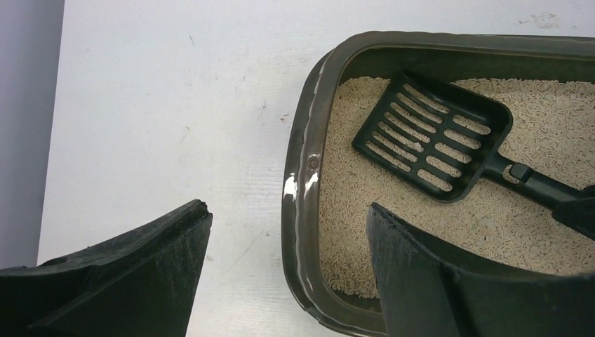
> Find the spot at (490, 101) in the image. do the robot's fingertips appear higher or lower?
Lower
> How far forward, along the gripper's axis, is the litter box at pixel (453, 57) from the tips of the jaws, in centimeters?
Approximately 16cm
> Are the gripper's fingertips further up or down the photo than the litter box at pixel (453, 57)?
Down
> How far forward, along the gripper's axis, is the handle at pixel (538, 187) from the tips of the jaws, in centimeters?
Approximately 7cm
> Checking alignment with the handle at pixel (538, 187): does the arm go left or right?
Right
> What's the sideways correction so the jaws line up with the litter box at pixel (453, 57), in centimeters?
Right by 14cm
